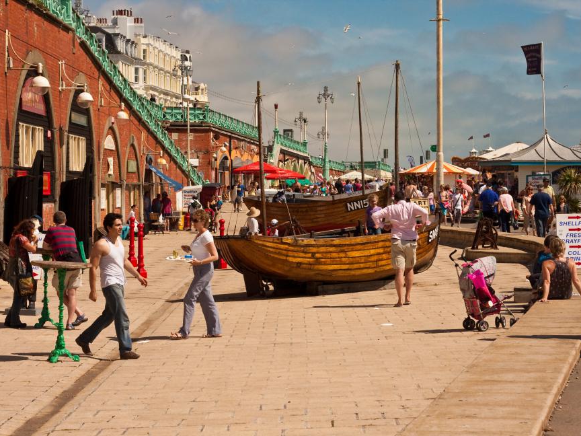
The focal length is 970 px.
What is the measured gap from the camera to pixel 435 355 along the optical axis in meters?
10.8

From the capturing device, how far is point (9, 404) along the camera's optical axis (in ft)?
28.1

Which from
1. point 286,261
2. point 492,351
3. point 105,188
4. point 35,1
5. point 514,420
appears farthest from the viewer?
point 105,188

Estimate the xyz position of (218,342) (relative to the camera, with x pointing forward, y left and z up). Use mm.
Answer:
(12655, 942, -1626)

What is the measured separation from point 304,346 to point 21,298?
13.9 ft

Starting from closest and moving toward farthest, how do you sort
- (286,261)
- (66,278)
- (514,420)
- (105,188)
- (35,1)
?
1. (514,420)
2. (66,278)
3. (286,261)
4. (35,1)
5. (105,188)

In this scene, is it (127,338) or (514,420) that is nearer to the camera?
(514,420)

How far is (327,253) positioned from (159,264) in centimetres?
922

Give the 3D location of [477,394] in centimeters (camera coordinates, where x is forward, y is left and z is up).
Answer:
(767, -148, -139)

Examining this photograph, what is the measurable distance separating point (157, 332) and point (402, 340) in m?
3.83

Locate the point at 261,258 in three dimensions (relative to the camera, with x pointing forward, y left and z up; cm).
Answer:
(1817, 55, -76)

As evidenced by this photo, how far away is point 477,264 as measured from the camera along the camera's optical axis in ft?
42.0

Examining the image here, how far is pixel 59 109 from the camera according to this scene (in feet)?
97.1

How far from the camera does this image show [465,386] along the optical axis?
801 centimetres

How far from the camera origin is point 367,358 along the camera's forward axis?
10782mm

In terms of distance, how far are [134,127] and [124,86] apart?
2.75m

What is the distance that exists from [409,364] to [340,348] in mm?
1580

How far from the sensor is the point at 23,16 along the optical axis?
25.4 m

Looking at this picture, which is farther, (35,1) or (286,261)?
(35,1)

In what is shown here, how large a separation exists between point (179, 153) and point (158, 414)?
42.3m

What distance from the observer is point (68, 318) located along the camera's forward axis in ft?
45.0

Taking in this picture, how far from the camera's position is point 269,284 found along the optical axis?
21.9 meters

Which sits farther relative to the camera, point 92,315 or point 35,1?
point 35,1
